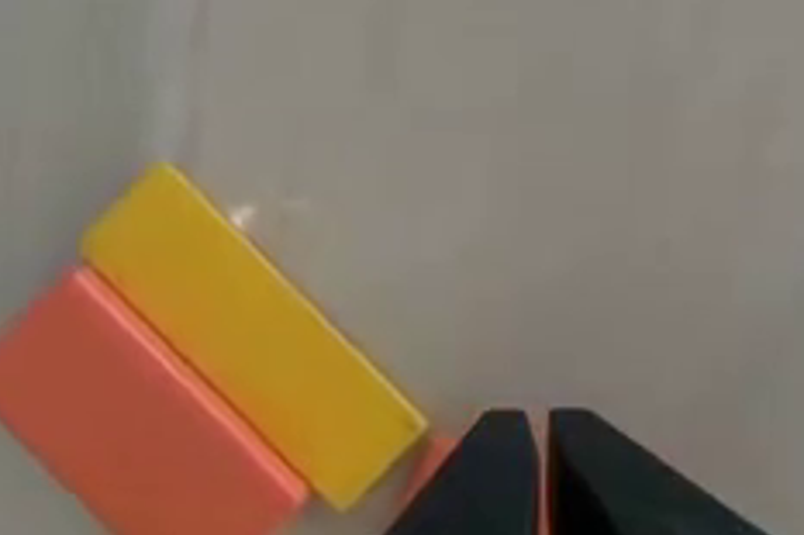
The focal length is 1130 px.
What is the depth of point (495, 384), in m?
0.237
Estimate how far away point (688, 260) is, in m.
0.240
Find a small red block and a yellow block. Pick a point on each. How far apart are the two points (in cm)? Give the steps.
Small red block: at (105, 405), depth ≈ 20.6 cm
Yellow block: at (167, 250), depth ≈ 21.7 cm
Difference across the image ≈ 3.0 cm
Depth difference = 21.7 - 20.6 = 1.1 cm
Distance = sqrt(difference across the image^2 + depth difference^2) = sqrt(3.0^2 + 1.1^2) = 3.2 cm
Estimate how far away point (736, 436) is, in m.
0.240
